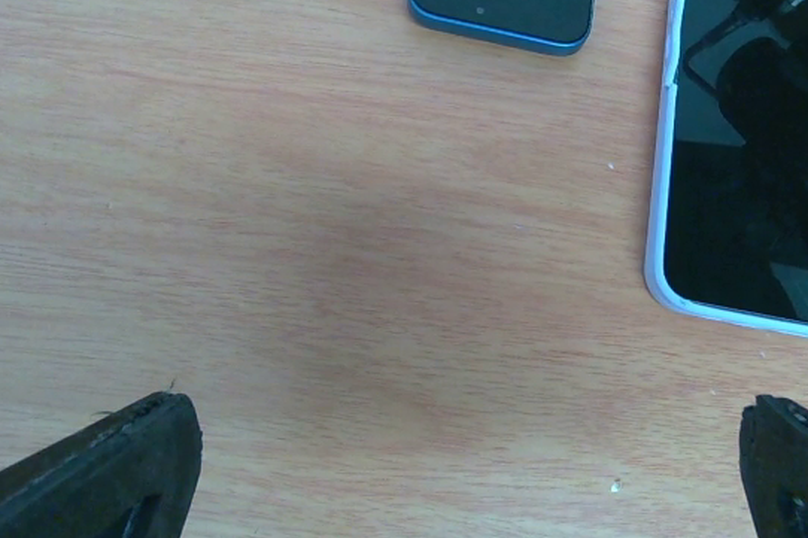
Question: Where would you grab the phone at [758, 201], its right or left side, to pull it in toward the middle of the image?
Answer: left

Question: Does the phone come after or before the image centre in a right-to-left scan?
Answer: before

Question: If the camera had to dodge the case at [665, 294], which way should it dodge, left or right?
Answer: left

